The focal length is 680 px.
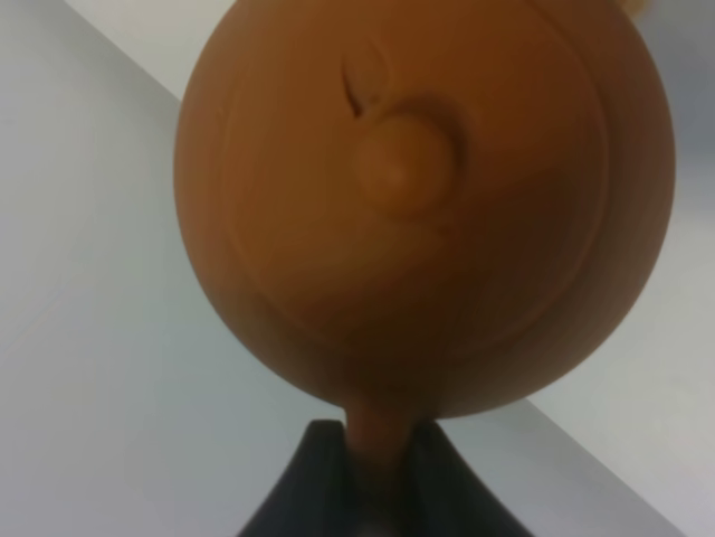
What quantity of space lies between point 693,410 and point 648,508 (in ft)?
0.392

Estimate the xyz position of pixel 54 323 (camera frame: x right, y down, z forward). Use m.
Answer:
(-0.177, 0.029, 0.392)

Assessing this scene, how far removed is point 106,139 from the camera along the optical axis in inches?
17.15

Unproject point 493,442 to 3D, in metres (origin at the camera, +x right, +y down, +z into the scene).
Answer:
(0.080, 0.105, 0.422)

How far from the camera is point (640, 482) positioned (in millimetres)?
403

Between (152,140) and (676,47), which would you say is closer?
(676,47)

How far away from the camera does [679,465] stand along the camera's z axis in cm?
36.3

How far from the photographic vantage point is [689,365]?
0.299 m

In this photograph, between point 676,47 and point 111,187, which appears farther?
point 111,187

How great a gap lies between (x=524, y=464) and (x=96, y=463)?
25.1 cm

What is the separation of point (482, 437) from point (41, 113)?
0.340 m

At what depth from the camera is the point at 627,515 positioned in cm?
40.9

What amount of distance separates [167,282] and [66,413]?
94mm

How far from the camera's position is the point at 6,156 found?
16.17 inches

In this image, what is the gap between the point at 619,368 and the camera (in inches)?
13.26

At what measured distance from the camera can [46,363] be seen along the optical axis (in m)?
0.385

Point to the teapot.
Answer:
(413, 200)
